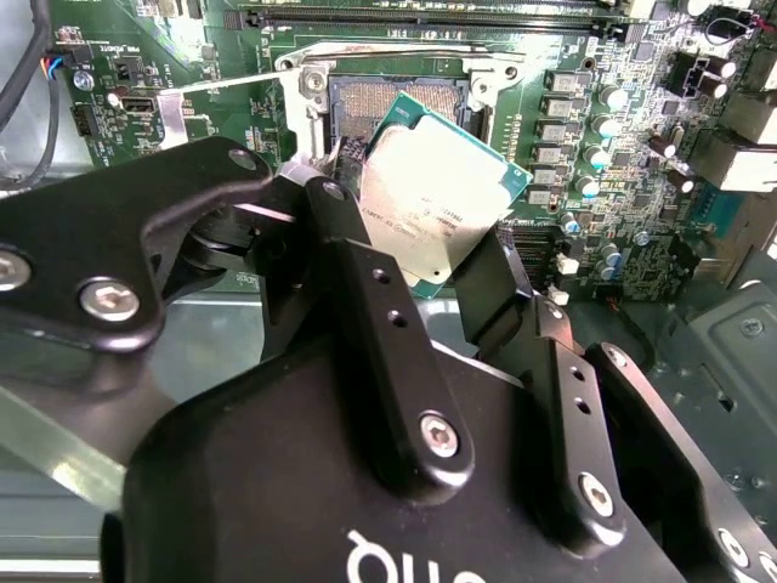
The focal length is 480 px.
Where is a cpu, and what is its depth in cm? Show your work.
Location: (438, 201)
Opposite edges: (363, 161), (480, 239)
Size in the image = sqrt((480 - 363)^2 + (239 - 161)^2) = 141 px
Actual size: about 4.5 cm
Depth = focal length * actual size / size in the image = 480 * 4.5 / 141 = 15.3 cm
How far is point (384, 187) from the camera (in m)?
0.143
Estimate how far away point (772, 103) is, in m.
0.187
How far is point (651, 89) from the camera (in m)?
0.207
